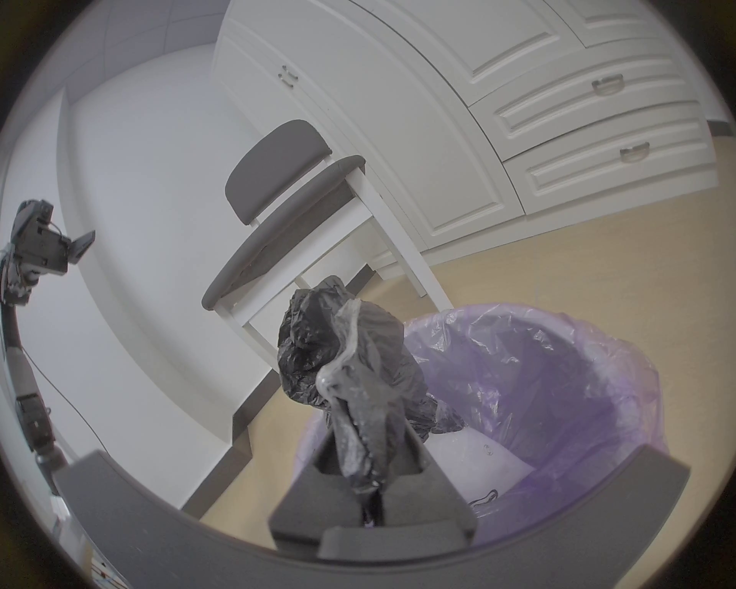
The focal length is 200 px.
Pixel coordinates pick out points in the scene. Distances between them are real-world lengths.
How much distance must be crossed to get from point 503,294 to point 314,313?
532 millimetres

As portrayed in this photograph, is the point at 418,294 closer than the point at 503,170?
No

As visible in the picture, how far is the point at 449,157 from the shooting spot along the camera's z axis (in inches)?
20.29

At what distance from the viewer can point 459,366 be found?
0.552ft

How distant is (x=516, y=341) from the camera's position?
0.391 ft

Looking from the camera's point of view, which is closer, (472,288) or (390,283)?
(472,288)

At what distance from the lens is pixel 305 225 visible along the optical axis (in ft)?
0.913

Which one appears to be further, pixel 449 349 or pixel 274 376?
pixel 274 376

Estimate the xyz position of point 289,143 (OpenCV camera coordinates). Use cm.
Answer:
(-25.0, -48.5, 51.4)

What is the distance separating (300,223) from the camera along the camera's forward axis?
0.895 ft

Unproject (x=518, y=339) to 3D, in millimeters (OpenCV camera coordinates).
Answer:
(106, 32, 118)

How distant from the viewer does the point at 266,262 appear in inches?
11.52

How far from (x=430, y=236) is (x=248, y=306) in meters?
0.697

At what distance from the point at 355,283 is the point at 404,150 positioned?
84.6 centimetres

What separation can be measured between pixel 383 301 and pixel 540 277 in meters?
0.651

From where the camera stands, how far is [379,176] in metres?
0.699

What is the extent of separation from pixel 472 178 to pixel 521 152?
0.168m

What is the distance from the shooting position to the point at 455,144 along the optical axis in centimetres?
47.7

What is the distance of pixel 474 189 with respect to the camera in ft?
1.778

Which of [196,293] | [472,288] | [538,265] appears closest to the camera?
[538,265]

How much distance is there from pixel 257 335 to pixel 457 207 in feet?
2.316

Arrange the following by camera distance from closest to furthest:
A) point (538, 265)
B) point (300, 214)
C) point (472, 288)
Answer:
point (300, 214)
point (538, 265)
point (472, 288)

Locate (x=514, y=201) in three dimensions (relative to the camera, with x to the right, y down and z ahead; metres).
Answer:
(0.454, -0.287, 0.493)
